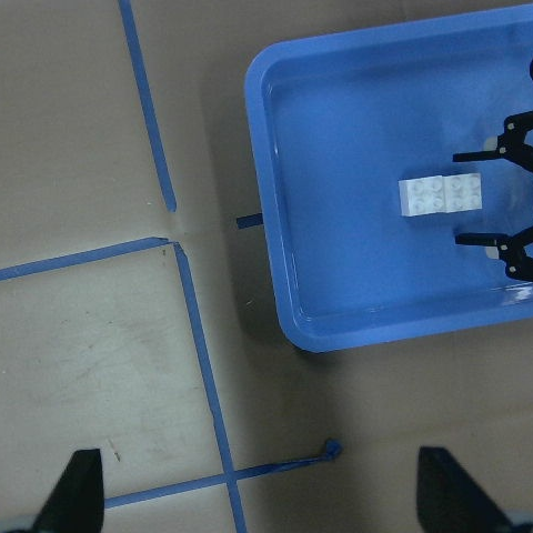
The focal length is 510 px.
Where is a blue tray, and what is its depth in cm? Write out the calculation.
Pixel: (356, 111)
Edge pixels: (405, 23), (452, 329)
Apparent size = √((452 - 405)² + (329 - 23)²) = 310 px
Actual size ≈ 26.6 cm
Distance from the camera = focal length × actual size / apparent size = 510 × 26.6 / 310 = 43.8 cm
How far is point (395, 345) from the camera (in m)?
0.492
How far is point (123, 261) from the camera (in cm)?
47.4
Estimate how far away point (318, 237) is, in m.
0.477
